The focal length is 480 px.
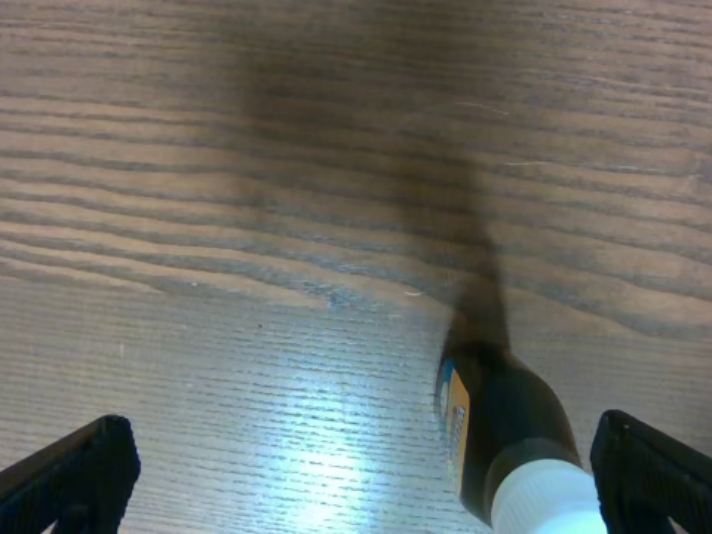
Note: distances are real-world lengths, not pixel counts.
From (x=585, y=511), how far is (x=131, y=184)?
20.5 cm

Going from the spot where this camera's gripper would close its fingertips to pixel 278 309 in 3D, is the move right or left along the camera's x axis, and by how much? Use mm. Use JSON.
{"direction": "left", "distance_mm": 33}

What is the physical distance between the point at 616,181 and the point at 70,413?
10.49 inches

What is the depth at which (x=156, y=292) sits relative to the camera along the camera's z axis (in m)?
0.21

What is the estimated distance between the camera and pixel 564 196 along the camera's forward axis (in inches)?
8.24

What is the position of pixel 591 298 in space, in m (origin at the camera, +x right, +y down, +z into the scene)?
(0.104, 0.014, 0.212)

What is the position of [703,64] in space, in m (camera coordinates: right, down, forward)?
(0.148, -0.086, 0.204)

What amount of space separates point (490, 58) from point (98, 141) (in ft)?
0.57

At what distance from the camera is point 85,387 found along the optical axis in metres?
0.22

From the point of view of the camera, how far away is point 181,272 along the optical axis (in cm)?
21.4

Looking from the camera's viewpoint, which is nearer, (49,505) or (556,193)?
(49,505)

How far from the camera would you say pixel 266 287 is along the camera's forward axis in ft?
0.70

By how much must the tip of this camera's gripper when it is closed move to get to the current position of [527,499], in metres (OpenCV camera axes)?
(0.040, 0.018, 0.012)

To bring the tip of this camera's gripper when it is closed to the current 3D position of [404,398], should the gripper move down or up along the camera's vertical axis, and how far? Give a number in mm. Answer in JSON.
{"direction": "down", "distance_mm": 25}

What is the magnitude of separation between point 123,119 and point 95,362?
0.11 metres

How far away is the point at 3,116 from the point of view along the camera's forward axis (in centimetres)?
21.2

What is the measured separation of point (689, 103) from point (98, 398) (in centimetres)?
29.2

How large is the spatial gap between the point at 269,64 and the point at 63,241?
121 mm

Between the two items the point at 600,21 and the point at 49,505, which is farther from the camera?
the point at 600,21

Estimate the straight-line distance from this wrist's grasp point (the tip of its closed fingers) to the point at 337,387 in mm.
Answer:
123

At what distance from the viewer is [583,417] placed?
216mm

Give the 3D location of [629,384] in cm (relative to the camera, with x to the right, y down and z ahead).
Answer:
(12.2, 5.3, 21.4)

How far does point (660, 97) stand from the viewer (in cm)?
20.6

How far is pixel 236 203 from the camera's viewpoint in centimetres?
21.2
